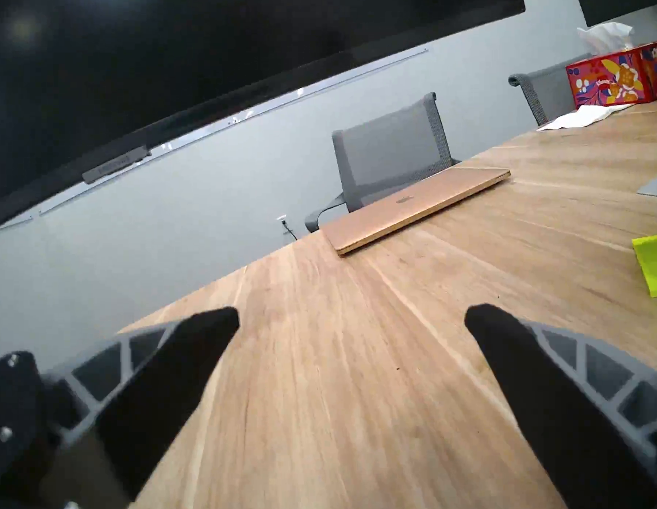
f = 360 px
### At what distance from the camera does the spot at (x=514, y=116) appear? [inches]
94.5 in

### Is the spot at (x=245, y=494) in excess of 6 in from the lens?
yes

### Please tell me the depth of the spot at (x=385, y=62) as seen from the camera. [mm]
2249 mm

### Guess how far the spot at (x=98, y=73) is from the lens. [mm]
208 mm

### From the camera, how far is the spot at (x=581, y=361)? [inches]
2.8 in

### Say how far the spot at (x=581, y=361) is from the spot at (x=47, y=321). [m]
2.668 m

